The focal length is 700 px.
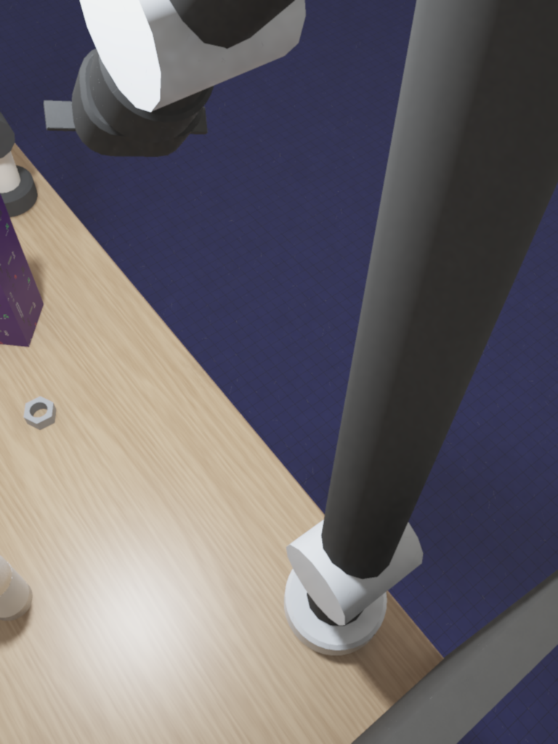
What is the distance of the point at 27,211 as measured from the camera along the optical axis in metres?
1.008

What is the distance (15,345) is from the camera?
0.888 m

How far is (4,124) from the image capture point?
0.893 meters

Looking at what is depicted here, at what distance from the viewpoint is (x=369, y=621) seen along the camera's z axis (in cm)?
69.4

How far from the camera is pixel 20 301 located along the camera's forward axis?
33.29 inches

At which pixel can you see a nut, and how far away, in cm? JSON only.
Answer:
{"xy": [36, 407], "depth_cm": 83.5}

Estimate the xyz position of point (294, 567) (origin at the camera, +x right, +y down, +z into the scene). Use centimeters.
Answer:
(1.4, 16.9, 60.7)

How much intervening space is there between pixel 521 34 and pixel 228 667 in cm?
65.1

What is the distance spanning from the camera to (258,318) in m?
2.080

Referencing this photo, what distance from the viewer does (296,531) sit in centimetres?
77.6

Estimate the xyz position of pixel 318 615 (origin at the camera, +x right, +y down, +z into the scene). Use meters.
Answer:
(0.039, 0.238, 0.683)

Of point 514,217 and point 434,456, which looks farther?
point 434,456

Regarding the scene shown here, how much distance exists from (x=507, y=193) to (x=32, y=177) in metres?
0.915

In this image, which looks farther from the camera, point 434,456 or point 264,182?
point 264,182

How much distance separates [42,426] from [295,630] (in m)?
0.374

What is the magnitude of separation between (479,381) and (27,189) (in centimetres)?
139.8

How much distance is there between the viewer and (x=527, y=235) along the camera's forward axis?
255mm

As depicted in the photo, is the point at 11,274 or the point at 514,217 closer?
the point at 514,217
